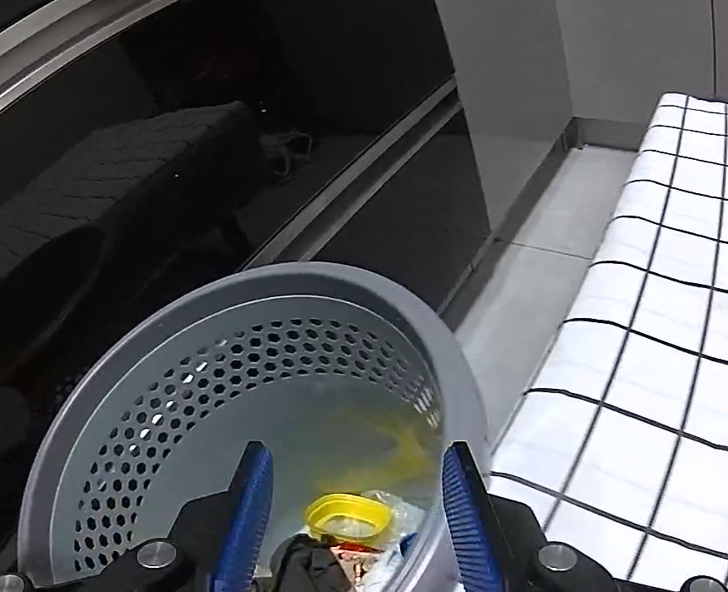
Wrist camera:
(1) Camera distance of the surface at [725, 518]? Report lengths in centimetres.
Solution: 14.7 cm
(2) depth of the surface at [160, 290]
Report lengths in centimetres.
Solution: 40.6 cm
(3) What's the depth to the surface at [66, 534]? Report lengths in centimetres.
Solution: 24.3 cm
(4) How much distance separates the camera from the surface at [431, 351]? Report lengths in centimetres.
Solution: 22.5 cm
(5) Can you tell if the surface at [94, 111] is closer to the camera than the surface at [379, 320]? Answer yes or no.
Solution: no
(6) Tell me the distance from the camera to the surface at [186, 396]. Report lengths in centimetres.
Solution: 35.2 cm
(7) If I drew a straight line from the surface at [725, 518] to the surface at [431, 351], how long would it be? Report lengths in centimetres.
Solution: 14.7 cm
